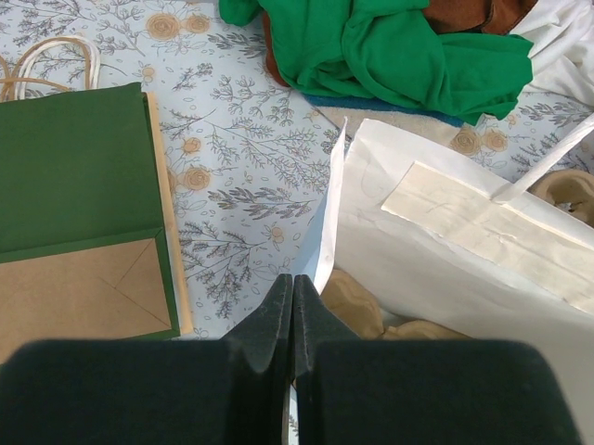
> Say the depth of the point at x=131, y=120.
0.414 m
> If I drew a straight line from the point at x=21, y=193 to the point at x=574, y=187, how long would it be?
0.556 m
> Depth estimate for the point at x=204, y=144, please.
0.444 m
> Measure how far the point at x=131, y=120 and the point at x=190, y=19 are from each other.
0.166 m
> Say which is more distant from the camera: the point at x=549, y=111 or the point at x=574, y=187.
The point at x=549, y=111
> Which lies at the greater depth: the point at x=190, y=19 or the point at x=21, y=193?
The point at x=190, y=19
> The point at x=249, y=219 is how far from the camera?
0.425 m
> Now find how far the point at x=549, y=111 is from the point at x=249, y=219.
0.408 m
